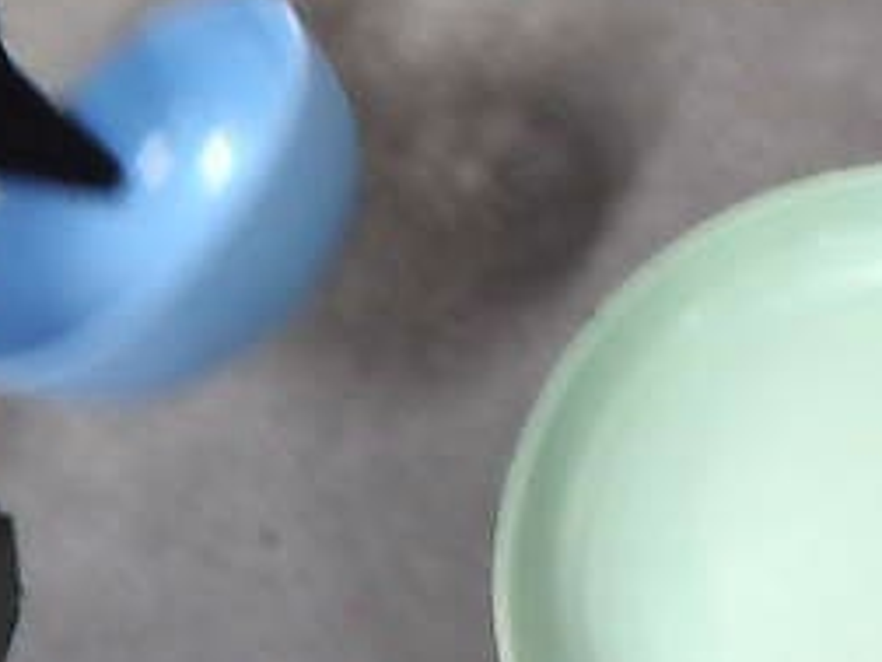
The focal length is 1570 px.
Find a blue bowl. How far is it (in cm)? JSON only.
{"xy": [43, 278], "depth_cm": 49.3}
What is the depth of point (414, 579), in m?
0.456
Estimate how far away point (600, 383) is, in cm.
44.1
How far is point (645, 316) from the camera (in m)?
0.446
